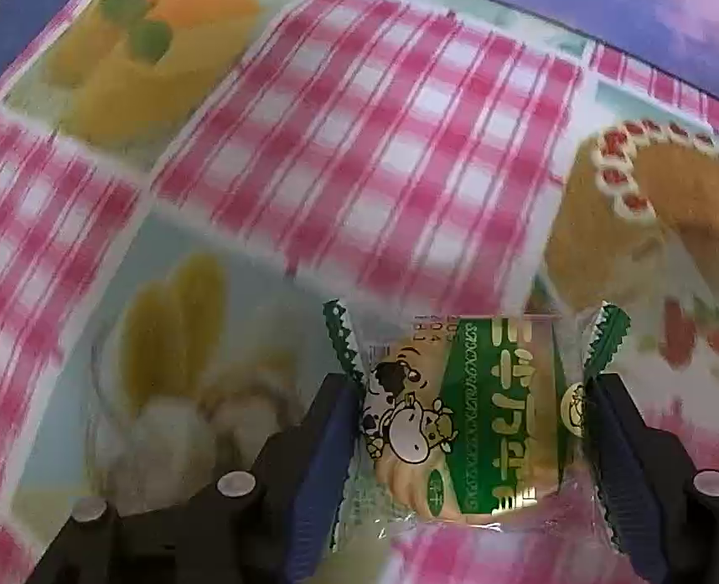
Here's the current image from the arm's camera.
Depth of the surface at 97,254 from the viewer (cm)? Answer in a sentence.
The z-distance from the camera to the surface at 97,254 is 15.7 centimetres.
How far is the surface at 293,565 from the surface at 365,59 (cm)? Answer in a sentence.
The direct distance between the surface at 293,565 and the surface at 365,59 works out to 16.9 centimetres.
Range to the surface at 141,333 (cm)? Answer in a sentence.
The camera sees the surface at 141,333 at a depth of 14.8 centimetres.
Which object, the surface at 486,455 or the surface at 415,138, has more distance to the camera? Answer in a sentence.
When the surface at 486,455 and the surface at 415,138 are compared by camera distance, the farther is the surface at 415,138.
How much distance lies between the surface at 141,333 and the surface at 97,254, point to point (cm)? Answer in a sentence.
Going straight from the surface at 141,333 to the surface at 97,254 covers 3.4 centimetres.
Camera-to-surface at 293,565 range (cm)? Answer in a sentence.
The distance from the camera to the surface at 293,565 is 6.8 centimetres.
what is distance of the surface at 566,63 to the camera
Measure in cm. Answer in a sentence.
The z-distance from the camera to the surface at 566,63 is 17.8 centimetres.
What depth would a depth sensor at the camera report for the surface at 365,59 (cm)? Answer in a sentence.
Along the camera's viewing axis, the surface at 365,59 is 18.0 centimetres out.
